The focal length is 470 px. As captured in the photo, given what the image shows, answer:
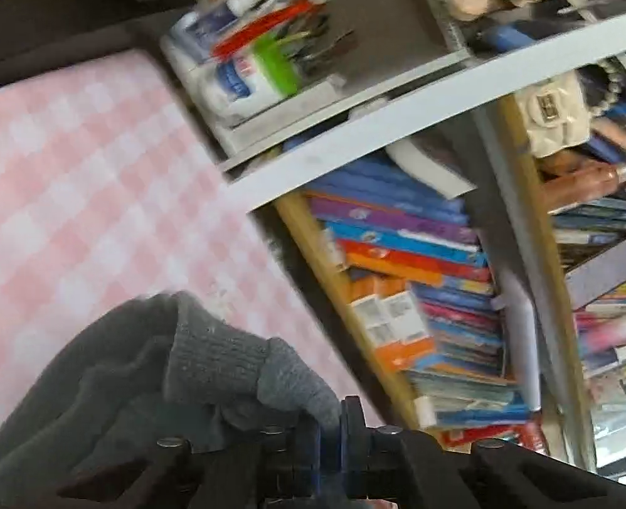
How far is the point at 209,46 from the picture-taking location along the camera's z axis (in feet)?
1.78

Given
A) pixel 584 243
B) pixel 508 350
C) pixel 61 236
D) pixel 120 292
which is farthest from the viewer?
pixel 508 350

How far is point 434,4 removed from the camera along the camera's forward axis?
1.509 feet

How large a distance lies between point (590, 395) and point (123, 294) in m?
0.72

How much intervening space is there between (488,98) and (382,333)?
1.129 feet

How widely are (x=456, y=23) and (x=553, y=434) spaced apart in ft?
2.49

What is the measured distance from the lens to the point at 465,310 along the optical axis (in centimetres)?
67.3

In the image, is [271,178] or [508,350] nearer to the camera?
[271,178]

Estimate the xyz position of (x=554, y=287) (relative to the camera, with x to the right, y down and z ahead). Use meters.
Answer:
(0.323, 0.039, 0.566)

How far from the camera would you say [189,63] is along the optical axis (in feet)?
1.75

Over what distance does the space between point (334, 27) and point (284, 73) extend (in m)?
0.18

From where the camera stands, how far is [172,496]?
7.5 centimetres

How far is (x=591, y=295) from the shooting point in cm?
60.4

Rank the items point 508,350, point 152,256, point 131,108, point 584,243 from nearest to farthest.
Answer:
point 152,256
point 131,108
point 584,243
point 508,350

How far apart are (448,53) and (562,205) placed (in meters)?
0.23

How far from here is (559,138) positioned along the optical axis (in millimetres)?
474

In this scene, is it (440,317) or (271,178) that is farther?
(440,317)

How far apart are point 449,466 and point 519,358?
63.6 centimetres

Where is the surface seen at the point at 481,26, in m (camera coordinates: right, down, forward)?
(0.191, -0.271, 0.475)

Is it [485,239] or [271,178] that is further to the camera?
[485,239]

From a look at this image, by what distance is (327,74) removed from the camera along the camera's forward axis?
600 mm

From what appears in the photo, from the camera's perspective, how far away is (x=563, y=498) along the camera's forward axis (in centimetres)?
6.5

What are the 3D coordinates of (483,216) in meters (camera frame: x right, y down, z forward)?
(0.253, -0.059, 0.666)
